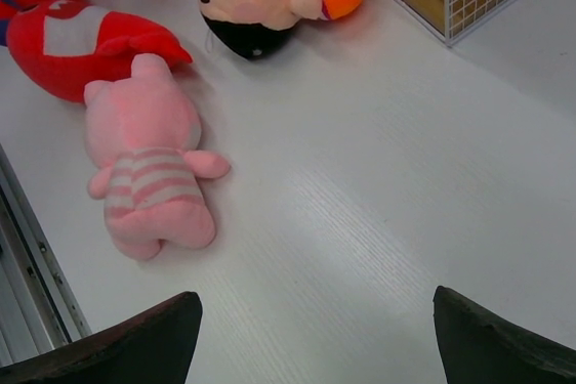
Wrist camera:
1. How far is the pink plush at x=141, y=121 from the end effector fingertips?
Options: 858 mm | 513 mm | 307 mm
307 mm
